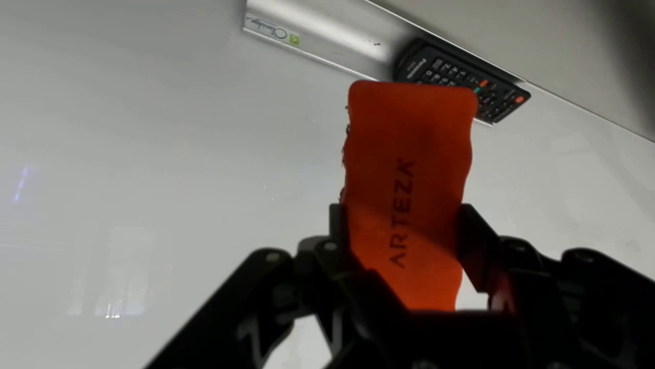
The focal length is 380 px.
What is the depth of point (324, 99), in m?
0.359
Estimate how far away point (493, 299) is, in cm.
12.2
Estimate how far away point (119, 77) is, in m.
0.282
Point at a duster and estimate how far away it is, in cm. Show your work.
Location: (409, 133)
Edge pixels: (344, 191), (461, 200)
Apparent span = √((461 - 344)² + (200 - 191)²) = 117 px
Real span ≈ 4.9 cm
Depth = focal length · real span / apparent span = 380 · 4.9 / 117 = 15.9 cm
